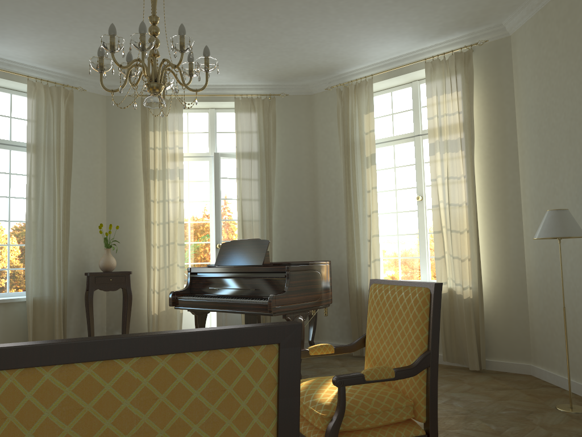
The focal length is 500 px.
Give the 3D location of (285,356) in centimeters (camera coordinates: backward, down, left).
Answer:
(-110, 30, 1)

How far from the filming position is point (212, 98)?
22.8 ft

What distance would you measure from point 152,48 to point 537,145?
149 inches

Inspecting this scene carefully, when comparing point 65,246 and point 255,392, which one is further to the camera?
point 65,246

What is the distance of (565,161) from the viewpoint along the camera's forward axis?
4.42 metres

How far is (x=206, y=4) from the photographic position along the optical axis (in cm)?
469

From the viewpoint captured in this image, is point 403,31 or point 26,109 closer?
point 403,31

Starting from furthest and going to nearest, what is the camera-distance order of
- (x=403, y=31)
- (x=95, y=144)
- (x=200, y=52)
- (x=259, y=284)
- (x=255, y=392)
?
1. (x=95, y=144)
2. (x=200, y=52)
3. (x=403, y=31)
4. (x=259, y=284)
5. (x=255, y=392)

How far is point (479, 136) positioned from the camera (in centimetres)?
547

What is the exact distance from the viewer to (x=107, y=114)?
683 centimetres

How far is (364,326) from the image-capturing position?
612cm

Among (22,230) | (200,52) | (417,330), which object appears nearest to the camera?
(417,330)

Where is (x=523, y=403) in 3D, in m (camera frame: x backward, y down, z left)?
(-4.10, 1.50, -1.89)

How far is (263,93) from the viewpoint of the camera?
275 inches

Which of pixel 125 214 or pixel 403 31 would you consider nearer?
pixel 403 31

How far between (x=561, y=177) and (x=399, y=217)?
2213 millimetres

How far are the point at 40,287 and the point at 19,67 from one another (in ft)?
8.53

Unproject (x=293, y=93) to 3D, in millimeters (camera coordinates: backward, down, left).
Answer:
(-7016, -1745, -36)

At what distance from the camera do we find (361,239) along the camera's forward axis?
6234mm

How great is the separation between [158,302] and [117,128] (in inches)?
94.9

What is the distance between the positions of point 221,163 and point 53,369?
6.12 metres

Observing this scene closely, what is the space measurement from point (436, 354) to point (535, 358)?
315cm

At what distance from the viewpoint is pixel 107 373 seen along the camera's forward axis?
38.1 inches
